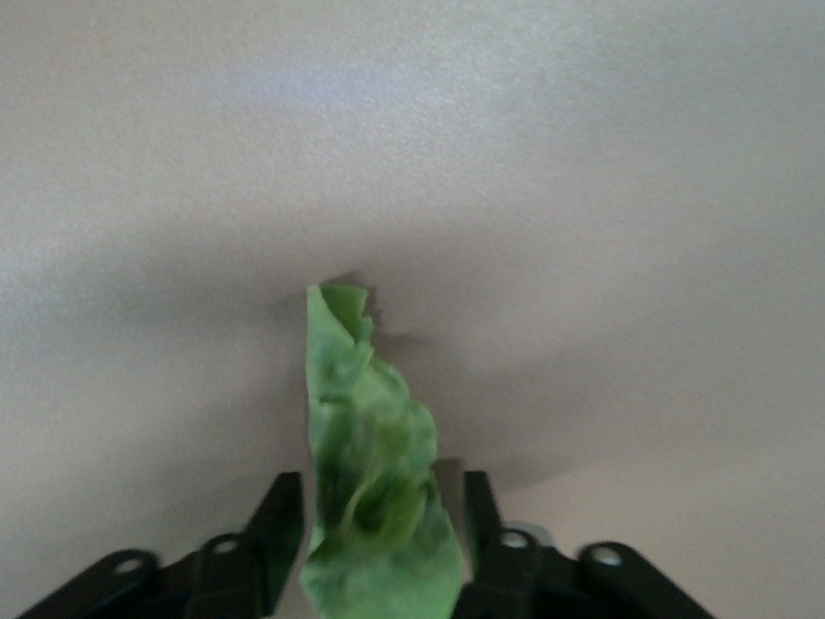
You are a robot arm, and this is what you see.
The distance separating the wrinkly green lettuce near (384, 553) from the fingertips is 3 cm.
